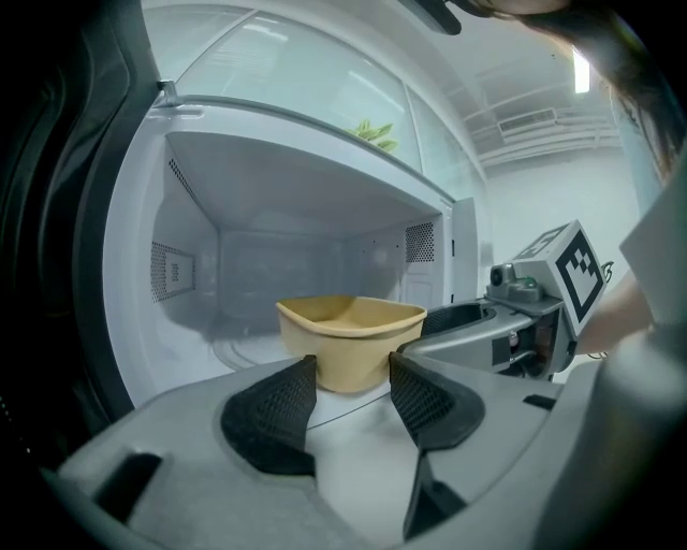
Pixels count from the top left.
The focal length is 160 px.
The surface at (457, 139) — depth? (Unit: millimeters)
The surface at (457, 139) sits about 1253 mm away.
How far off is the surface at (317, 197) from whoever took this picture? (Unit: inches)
6.4 in or so.
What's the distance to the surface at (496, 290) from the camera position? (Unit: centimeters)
It's about 13.2 cm away.
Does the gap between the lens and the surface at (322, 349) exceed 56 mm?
yes
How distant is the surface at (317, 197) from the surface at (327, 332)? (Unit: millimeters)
The distance is about 136 mm.
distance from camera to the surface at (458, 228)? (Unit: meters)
It's about 0.202 m away.
